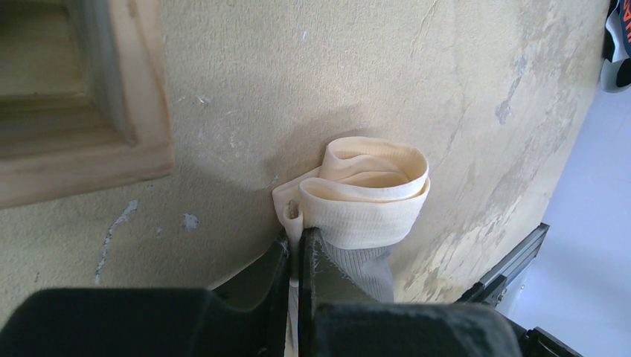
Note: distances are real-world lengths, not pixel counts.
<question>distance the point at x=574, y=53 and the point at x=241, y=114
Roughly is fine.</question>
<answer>16 inches</answer>
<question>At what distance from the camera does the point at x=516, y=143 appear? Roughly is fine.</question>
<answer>13 inches</answer>
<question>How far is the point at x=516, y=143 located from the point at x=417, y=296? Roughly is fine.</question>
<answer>7 inches</answer>
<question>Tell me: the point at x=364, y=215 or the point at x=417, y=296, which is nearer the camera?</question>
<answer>the point at x=364, y=215</answer>
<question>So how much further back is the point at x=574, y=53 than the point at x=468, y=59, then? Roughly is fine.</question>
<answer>6 inches</answer>
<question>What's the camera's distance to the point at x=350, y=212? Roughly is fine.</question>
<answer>5 inches</answer>
